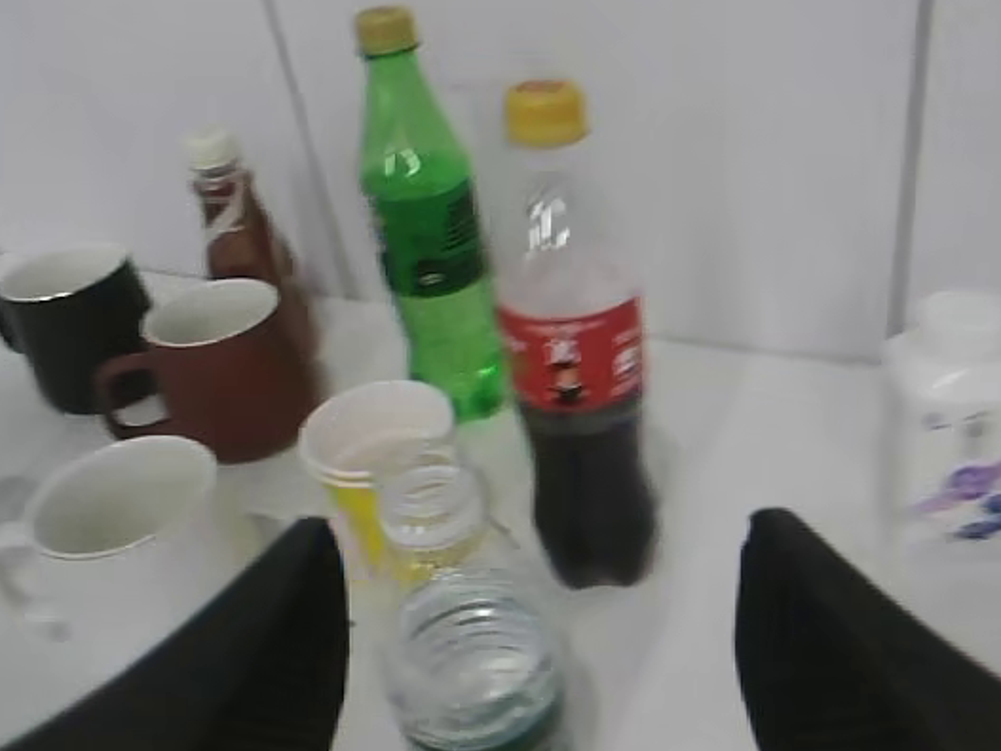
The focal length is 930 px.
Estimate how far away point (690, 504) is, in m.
0.53
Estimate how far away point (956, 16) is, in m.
0.48
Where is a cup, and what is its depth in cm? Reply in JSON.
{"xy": [236, 381], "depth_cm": 57.6}
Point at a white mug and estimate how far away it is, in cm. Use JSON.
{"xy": [130, 508], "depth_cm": 45.2}
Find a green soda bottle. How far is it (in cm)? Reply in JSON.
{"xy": [418, 191], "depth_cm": 52.5}
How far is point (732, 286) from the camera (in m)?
0.63
